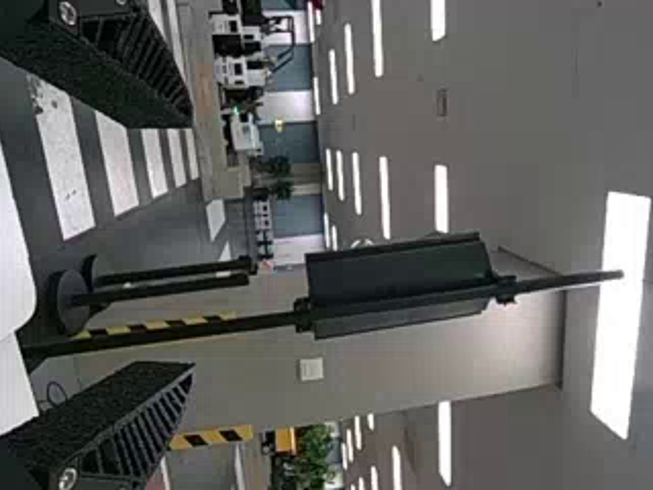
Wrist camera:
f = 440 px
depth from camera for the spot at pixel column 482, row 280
Somewhere near 172 centimeters.

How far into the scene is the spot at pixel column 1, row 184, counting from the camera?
59 centimeters or so.

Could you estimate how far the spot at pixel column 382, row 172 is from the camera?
Close to 674 centimeters.

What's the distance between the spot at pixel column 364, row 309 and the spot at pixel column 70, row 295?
~155 centimeters

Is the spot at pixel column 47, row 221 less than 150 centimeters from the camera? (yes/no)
no

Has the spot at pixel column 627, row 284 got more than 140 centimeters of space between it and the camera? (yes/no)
yes

